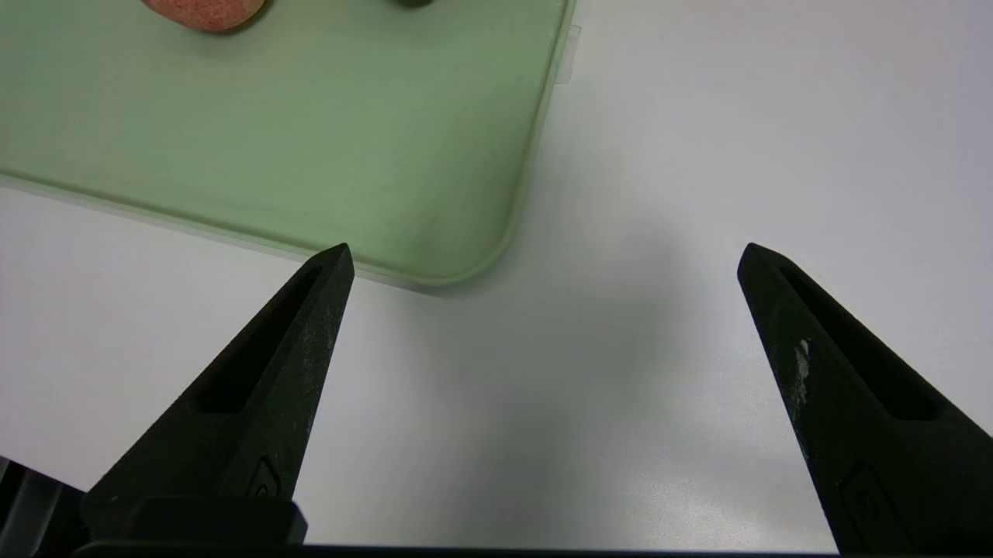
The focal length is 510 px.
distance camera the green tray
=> 0.247 meters.
